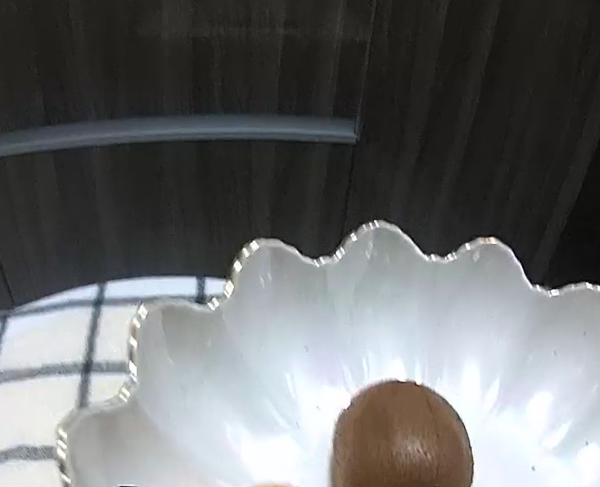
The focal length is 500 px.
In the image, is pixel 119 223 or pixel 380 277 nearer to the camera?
pixel 380 277

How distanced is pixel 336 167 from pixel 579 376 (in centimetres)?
57.2

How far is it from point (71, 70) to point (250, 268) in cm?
55.6

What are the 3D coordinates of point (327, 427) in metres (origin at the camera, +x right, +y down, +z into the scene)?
(0.013, 0.086, 0.225)

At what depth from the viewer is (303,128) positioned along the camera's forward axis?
0.727 m

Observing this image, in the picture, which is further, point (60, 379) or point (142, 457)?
point (60, 379)

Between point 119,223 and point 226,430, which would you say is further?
point 119,223

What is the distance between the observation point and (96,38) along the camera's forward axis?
23.89 inches

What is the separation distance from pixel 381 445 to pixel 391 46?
2.035ft

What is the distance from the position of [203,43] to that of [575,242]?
67.7 centimetres

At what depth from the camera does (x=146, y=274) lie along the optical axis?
83.1 cm

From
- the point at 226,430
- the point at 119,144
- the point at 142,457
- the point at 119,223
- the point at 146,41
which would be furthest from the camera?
the point at 119,223

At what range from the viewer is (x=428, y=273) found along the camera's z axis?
0.256m

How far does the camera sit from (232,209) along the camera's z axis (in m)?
0.783

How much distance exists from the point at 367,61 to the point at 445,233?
1.110 feet

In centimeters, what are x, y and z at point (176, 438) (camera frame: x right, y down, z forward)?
(-4.9, 7.5, 18.2)

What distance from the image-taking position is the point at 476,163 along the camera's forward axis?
78.6 centimetres

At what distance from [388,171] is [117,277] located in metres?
0.481

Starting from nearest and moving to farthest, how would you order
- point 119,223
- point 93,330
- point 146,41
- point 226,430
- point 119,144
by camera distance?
point 226,430 → point 93,330 → point 146,41 → point 119,144 → point 119,223

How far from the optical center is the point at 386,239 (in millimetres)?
253

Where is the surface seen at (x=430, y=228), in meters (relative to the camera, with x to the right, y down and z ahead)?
(0.223, -0.031, 0.852)

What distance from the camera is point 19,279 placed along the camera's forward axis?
797 mm

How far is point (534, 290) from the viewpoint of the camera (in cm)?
24.8
